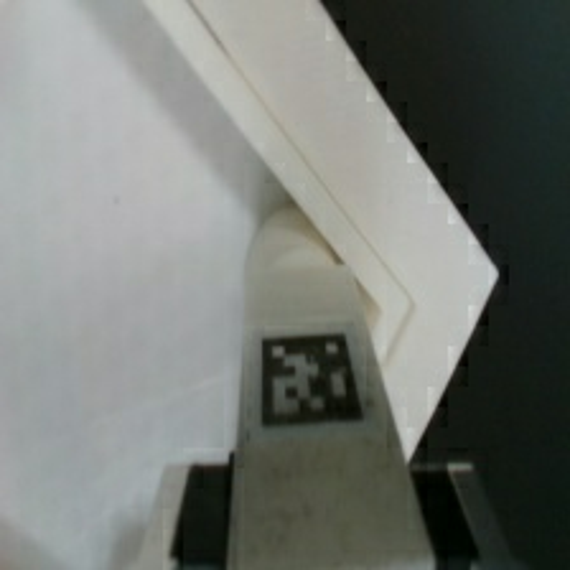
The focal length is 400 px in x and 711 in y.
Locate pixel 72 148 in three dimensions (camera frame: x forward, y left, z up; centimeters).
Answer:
(13.1, 7.0, 2.4)

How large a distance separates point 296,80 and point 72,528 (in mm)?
132

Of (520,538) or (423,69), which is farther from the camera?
(520,538)

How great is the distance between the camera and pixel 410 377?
136 mm

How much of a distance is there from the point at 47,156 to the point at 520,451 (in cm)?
20.2

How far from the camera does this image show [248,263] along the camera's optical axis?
5.48 inches

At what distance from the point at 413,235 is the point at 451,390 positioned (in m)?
0.066

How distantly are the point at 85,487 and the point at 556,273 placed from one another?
195 millimetres

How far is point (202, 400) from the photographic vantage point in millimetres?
155

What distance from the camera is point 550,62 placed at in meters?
0.148

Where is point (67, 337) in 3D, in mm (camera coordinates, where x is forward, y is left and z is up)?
(143, 79, -11)

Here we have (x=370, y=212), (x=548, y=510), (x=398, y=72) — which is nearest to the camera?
(x=370, y=212)

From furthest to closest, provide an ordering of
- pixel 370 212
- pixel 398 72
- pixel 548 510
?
pixel 548 510, pixel 398 72, pixel 370 212

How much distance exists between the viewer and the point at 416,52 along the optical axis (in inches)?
5.57

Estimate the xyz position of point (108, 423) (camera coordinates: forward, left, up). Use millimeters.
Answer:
(152, 68, -30)

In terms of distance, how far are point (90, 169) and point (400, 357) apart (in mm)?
109

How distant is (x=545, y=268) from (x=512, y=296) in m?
0.015

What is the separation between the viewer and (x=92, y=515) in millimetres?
159

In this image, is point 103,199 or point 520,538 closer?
point 103,199

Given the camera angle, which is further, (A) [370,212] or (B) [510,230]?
(B) [510,230]

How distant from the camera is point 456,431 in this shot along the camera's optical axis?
176 millimetres

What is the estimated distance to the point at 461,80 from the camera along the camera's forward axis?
5.73 inches

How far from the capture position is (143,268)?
142 millimetres
